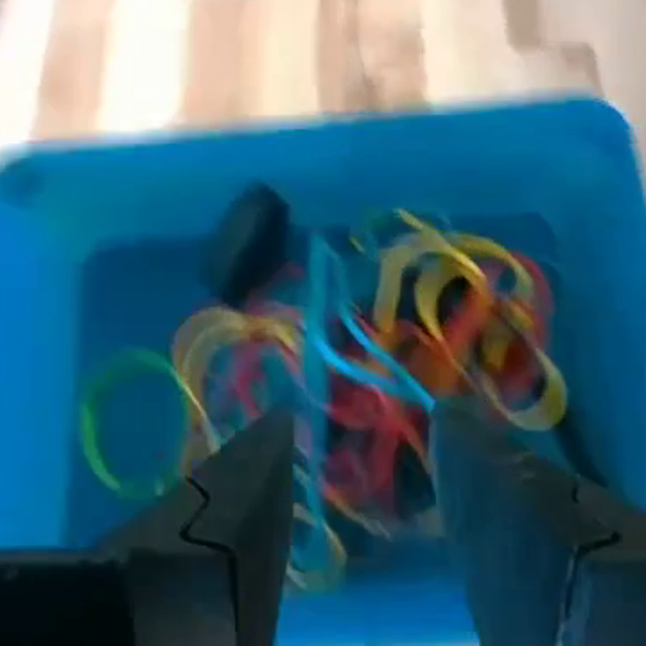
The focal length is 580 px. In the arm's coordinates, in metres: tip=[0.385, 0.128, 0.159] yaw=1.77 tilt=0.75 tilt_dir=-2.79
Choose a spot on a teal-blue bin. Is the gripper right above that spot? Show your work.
Teal-blue bin: at (97, 212)
Spot straight below the gripper: (383, 497)
Error right in the image ≈ -0.128 m
Error up in the image ≈ 0.132 m
Image right, in the arm's axes = (cos(yaw), sin(yaw)) = (cos(1.77), sin(1.77)) = (-0.198, 0.980)
Image up, in the arm's axes = (-sin(yaw), cos(yaw)) = (-0.980, -0.198)
Move = error right × image right + error up × image up = -0.128 × (-0.198, 0.980) + 0.132 × (-0.980, -0.198) = (-0.104, -0.152) m
New position = tip + move = (0.385, 0.128) + (-0.104, -0.152) = (0.281, -0.024) m
Length of the move = √((-0.104)² + (-0.152)²) = 0.184 m
Lined up (within 0.02 m)? 0.184 ≥ 0.02, so no
